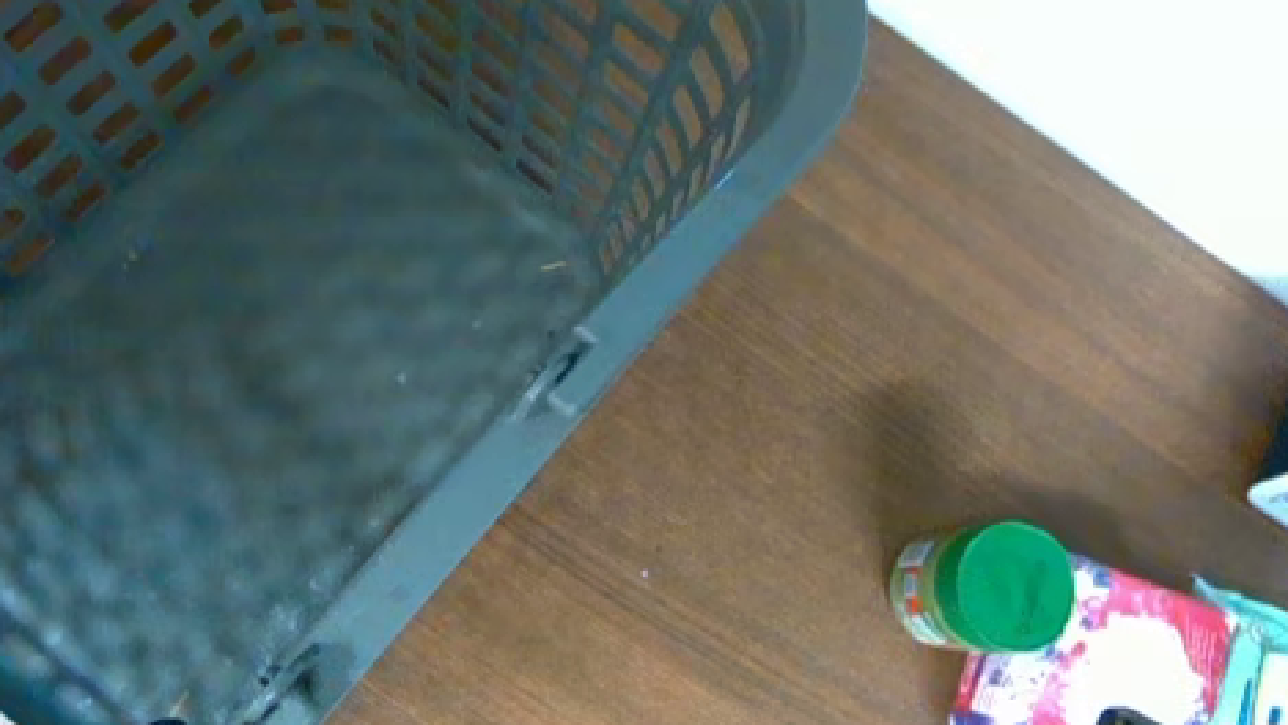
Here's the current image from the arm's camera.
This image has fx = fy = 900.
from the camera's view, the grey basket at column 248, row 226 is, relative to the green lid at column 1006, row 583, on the left.
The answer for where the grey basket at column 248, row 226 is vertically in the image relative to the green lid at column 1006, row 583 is up.
